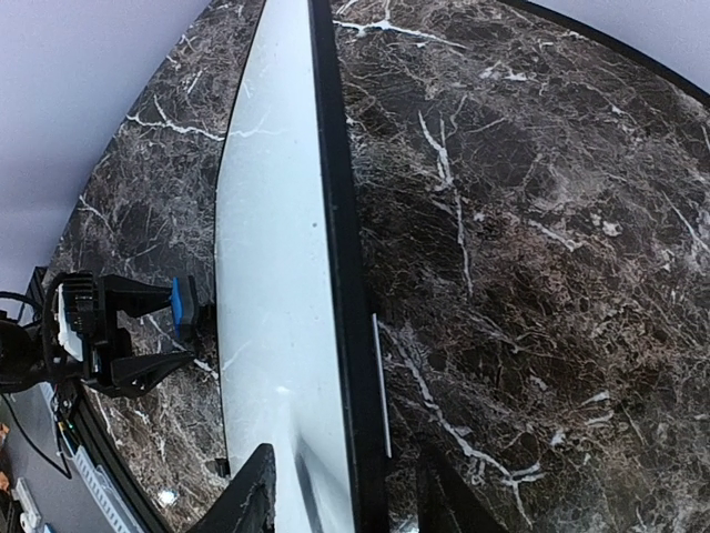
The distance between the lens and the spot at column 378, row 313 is 30.7 centimetres.
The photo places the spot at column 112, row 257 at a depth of 46.4 centimetres.
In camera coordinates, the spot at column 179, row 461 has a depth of 36.0 centimetres.
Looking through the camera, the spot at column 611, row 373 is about 22.7 centimetres away.
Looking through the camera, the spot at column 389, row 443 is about 28.3 centimetres away.
